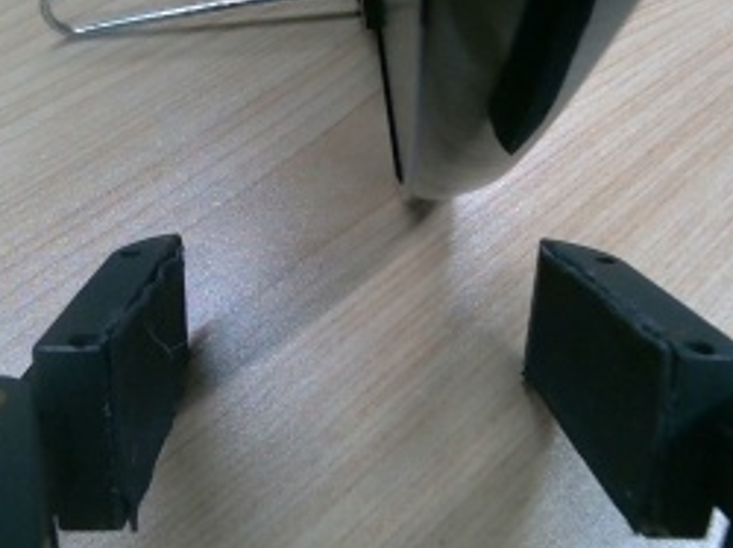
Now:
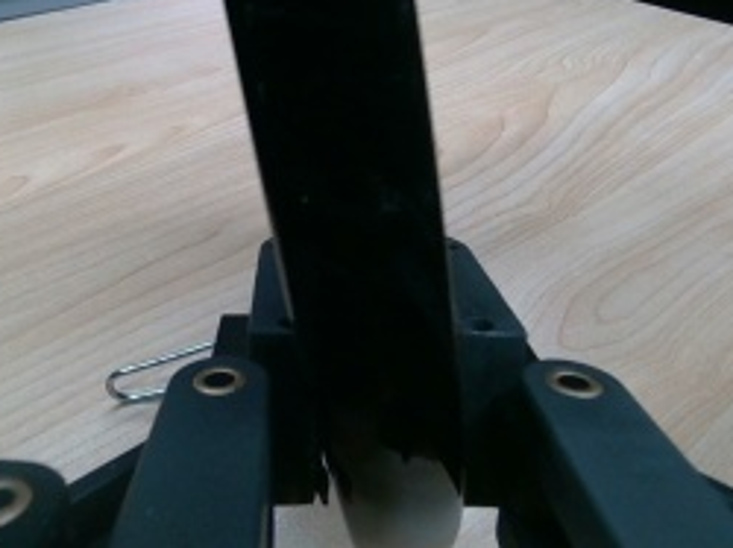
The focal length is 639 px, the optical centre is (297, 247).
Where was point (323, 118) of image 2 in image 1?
moved
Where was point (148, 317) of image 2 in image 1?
out of view
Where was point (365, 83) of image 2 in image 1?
moved
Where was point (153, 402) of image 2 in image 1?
[96, 44]
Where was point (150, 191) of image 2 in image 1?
out of view
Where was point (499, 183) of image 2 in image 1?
out of view
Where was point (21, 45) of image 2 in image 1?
out of view
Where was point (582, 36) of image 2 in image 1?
out of view
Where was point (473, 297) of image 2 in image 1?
on the gripper
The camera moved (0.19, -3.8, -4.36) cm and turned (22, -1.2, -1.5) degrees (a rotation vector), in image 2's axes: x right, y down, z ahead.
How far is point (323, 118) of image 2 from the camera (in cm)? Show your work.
Match in image 1: it moved, so can't triangulate
Depth ≈ 5.8 cm
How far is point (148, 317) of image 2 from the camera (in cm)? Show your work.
Match in image 1: out of view, so can't triangulate
Depth ≈ 22.7 cm
